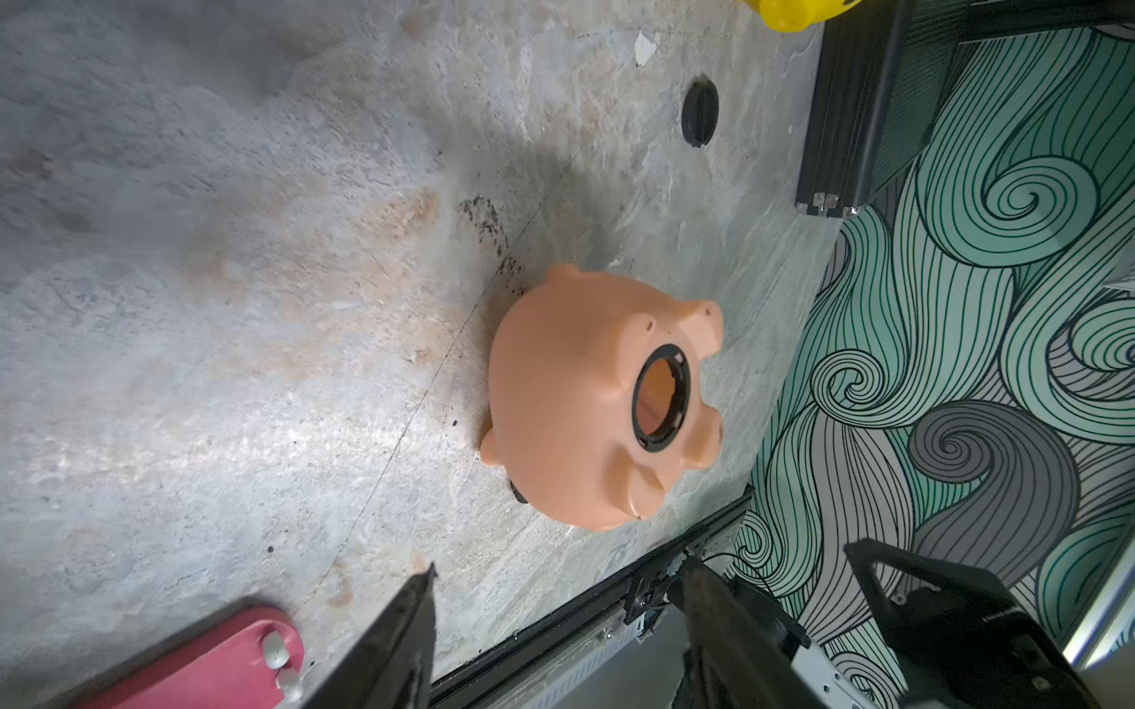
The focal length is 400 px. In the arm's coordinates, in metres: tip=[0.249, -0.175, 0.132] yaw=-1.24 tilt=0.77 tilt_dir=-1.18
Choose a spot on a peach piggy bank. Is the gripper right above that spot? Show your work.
Peach piggy bank: pixel (605, 422)
Spot straight below the gripper: (367, 395)
Error right in the image ≈ 0.058 m
Error up in the image ≈ 0.001 m
Image right, in the arm's axes = (cos(yaw), sin(yaw)) = (cos(-1.24), sin(-1.24)) = (0.325, -0.946)
Image up, in the arm's axes = (-sin(yaw), cos(yaw)) = (0.946, 0.325)
Move = error right × image right + error up × image up = 0.058 × (0.325, -0.946) + 0.001 × (0.946, 0.325) = (0.020, -0.055) m
Target = tip + move = (0.249, -0.175) + (0.020, -0.055) = (0.269, -0.230) m
Distance to move = √(0.020² + (-0.055)²) = 0.059 m
Lined up (within 0.02 m)? 0.059 ≥ 0.02, so no
